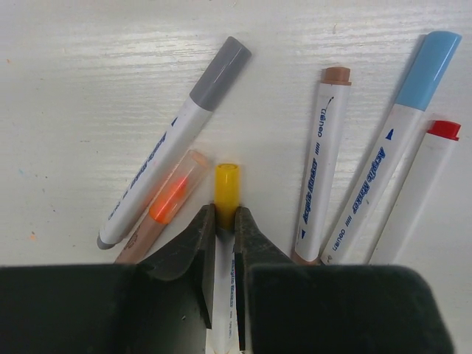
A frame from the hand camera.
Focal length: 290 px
<question>For my lab report, what is the width of the yellow cap seen at (x=226, y=172)?</question>
<answer>roughly 1.2 cm</answer>
<question>What distance is the brown cap seen at (x=336, y=75) from the camera at?</question>
<answer>roughly 12.0 cm</answer>
<question>What is the true length of the yellow cap seen at (x=226, y=172), not its size in pixels?</question>
<answer>roughly 3.3 cm</answer>
<question>From this photo, how wide is the blue cap seen at (x=438, y=48)?</question>
<answer>roughly 1.2 cm</answer>
<question>Estimate how far the peach-orange pen seen at (x=192, y=169) lies from the brown cap seen at (x=336, y=75) in the physical scene.</question>
<answer>roughly 7.6 cm</answer>
<question>How far back from the lens is the yellow cap seen at (x=226, y=172)?</question>
<answer>roughly 13.5 cm</answer>
